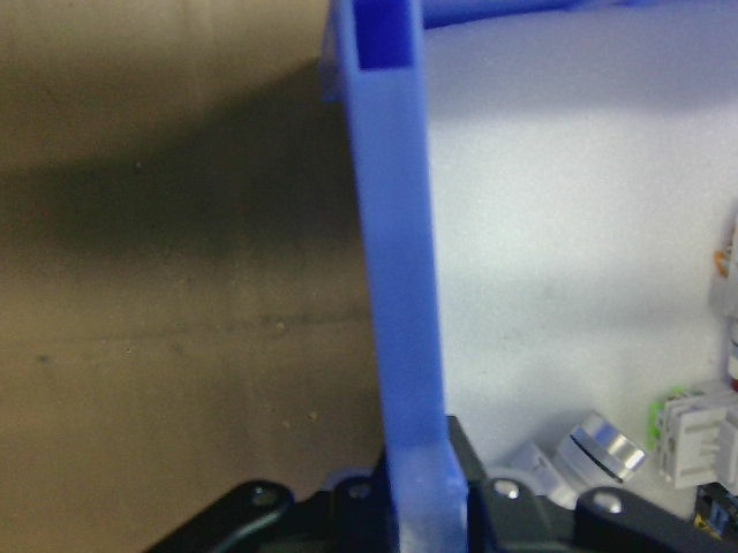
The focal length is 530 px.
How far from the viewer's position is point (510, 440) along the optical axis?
0.14 m

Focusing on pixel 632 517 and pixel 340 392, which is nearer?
pixel 632 517

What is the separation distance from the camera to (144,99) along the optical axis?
20.9 cm

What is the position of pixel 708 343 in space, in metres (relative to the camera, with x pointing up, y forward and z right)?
(-0.031, 0.248, 0.156)

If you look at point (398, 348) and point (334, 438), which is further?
point (334, 438)

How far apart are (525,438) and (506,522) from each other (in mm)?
159

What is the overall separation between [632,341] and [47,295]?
0.848ft

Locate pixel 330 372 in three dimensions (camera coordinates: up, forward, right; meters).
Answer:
(-0.045, 0.249, -0.020)

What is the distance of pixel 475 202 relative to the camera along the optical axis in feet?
0.73

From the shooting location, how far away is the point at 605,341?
0.24 metres

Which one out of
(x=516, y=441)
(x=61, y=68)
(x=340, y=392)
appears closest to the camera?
(x=516, y=441)

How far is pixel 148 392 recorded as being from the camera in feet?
0.80

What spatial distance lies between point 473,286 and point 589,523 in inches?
5.48

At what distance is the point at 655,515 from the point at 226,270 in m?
0.18

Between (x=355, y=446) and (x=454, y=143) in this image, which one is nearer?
(x=454, y=143)

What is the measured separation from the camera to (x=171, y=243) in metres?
0.23

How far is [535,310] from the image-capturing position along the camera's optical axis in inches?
9.38

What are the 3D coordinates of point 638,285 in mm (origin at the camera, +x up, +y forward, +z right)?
(-4, 239, 119)

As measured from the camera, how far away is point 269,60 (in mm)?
210

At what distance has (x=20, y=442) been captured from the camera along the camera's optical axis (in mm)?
243

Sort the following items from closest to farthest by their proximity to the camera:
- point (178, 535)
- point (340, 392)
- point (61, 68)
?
1. point (178, 535)
2. point (61, 68)
3. point (340, 392)

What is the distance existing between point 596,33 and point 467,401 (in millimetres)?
164

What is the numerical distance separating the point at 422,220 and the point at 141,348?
0.604 feet
